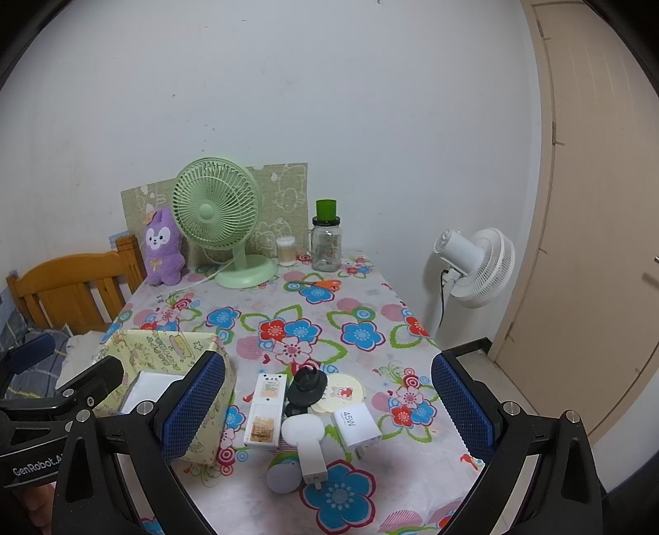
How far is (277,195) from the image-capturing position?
0.696 metres

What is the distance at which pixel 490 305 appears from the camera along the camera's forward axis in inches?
44.97

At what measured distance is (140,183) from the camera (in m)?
0.567

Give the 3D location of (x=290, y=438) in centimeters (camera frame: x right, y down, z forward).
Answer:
(-4.4, 19.0, 26.4)

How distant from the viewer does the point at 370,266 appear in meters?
0.713

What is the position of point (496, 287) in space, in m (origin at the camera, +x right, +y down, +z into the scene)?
(0.509, 0.018, 0.639)

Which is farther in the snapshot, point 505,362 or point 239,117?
point 505,362

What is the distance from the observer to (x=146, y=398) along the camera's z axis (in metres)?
0.292

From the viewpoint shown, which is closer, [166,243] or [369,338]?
[369,338]

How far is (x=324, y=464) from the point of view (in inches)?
8.63

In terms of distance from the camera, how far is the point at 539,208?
83.3cm

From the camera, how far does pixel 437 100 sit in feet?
2.040

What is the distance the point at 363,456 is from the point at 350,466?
2.1cm

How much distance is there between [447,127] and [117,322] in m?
1.141

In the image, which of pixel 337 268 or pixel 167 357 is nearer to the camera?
pixel 167 357

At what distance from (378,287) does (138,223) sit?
74.5 cm

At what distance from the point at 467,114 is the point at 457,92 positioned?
0.090 metres

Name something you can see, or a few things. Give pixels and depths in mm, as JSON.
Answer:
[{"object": "round cream disc", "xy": [340, 393], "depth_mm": 333}, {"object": "white plug adapter", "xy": [307, 443], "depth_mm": 243}, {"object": "white remote", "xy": [266, 410], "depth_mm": 295}, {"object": "small lilac cylinder", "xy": [282, 478], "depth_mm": 222}]
